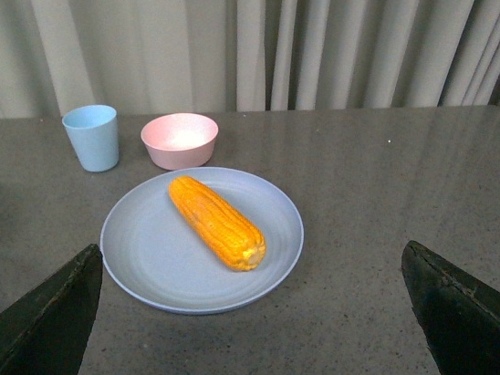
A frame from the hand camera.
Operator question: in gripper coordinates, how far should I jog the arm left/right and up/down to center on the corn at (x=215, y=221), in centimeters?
The gripper should go 1.4 cm left and 17.1 cm down.
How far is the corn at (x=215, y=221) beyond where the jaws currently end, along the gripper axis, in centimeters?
About 23.4 cm.
